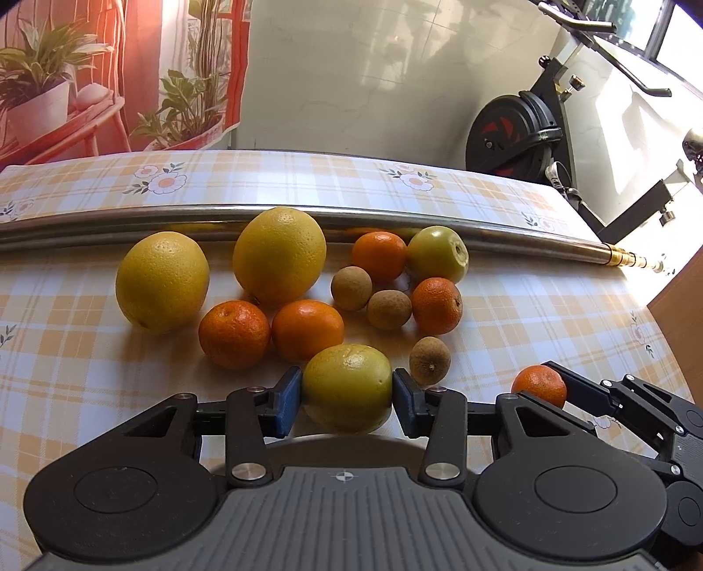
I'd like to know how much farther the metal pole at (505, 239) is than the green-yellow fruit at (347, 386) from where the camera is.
153 mm
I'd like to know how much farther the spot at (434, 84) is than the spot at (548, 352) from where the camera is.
895 mm
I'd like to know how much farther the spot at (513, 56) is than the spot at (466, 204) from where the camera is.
652 mm
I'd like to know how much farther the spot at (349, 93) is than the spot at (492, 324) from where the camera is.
883 mm
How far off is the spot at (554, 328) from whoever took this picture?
250 mm
